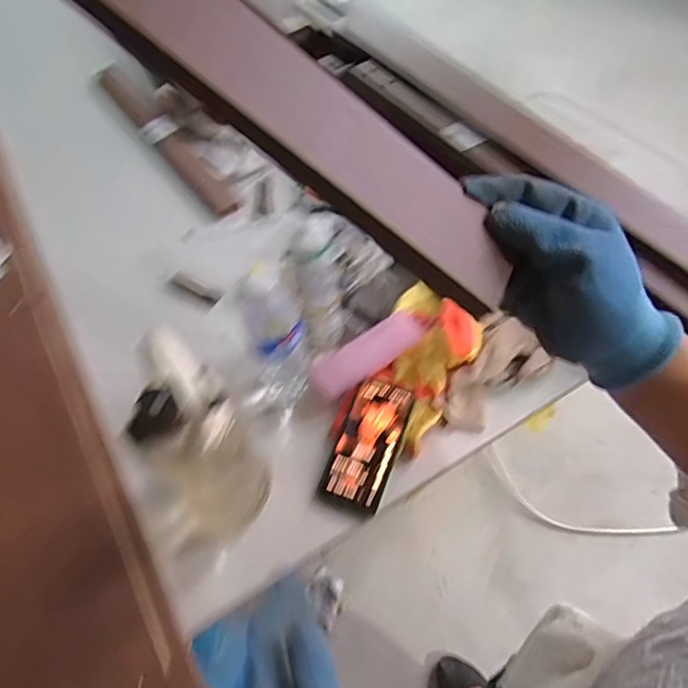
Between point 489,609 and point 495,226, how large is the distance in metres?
1.24

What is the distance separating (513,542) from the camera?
4.478 feet

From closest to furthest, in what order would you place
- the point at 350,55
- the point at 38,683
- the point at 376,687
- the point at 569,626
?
the point at 569,626 → the point at 38,683 → the point at 350,55 → the point at 376,687

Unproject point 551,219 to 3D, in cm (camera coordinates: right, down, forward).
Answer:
(11.8, -7.1, 31.3)

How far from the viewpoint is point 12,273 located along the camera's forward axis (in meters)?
0.91

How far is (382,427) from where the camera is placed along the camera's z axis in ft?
2.22

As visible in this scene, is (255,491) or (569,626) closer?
(569,626)

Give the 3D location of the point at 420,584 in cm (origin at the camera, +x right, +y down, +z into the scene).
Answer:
(18.8, 58.6, 134.8)

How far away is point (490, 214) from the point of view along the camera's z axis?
324 mm

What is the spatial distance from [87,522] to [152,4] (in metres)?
0.58

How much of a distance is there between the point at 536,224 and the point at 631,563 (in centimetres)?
130.2

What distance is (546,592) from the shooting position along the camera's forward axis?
4.276ft

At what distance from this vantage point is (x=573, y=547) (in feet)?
4.46

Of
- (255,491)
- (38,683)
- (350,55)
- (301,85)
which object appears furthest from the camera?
(350,55)

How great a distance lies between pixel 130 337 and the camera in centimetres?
81.2

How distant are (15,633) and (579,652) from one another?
534mm

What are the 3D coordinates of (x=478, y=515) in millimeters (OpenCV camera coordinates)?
(339, 433, 1392)

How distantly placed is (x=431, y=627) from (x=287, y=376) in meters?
0.90

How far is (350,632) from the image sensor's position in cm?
130.2

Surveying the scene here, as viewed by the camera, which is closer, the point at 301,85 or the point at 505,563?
the point at 301,85

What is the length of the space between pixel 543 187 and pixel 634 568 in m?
1.29

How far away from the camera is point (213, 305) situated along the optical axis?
84.1 cm

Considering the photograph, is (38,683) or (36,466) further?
(36,466)
